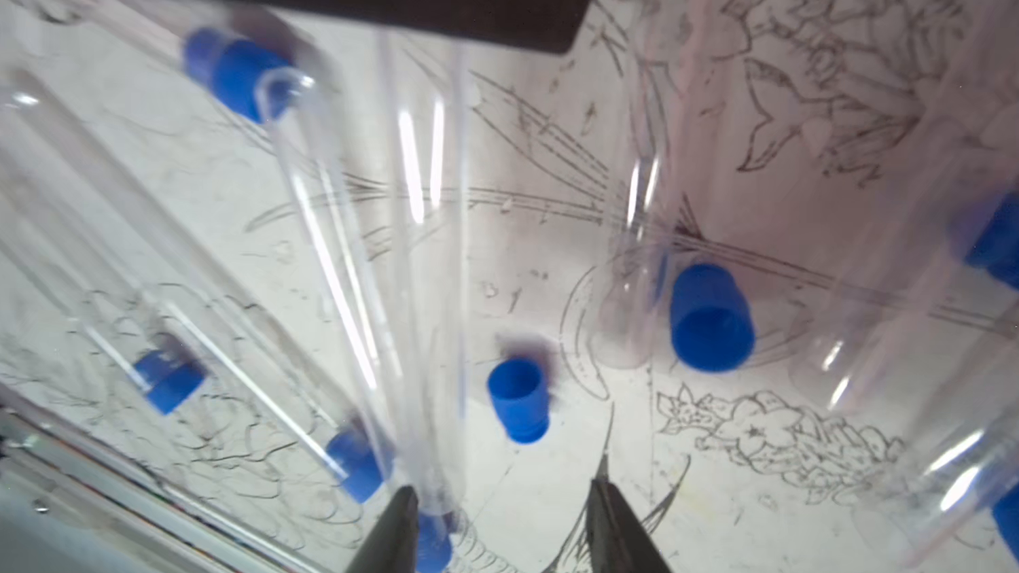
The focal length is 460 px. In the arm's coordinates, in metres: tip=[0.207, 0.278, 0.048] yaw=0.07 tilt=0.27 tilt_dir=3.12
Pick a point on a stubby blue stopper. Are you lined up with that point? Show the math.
Stubby blue stopper: at (518, 384)
Spot straight below the gripper: (538, 409)
Offset right in the image: about -0.006 m
Offset up in the image: about 0.004 m
Image right, in the arm's axes = (cos(yaw), sin(yaw)) = (cos(0.07), sin(0.07)) = (0.998, 0.070)
Image up, in the arm's axes = (-sin(yaw), cos(yaw)) = (-0.070, 0.998)
Move = offset right * image right + offset up * image up = -0.006 * (0.998, 0.070) + 0.004 * (-0.070, 0.998) = (-0.006, 0.004) m
New position = tip + move = (0.207, 0.278) + (-0.006, 0.004) = (0.201, 0.282) m
Distance to move = sqrt((-0.006)^2 + 0.004^2) = 0.007 m
Lined up (within 0.02 m)? 0.007 < 0.02, so yes
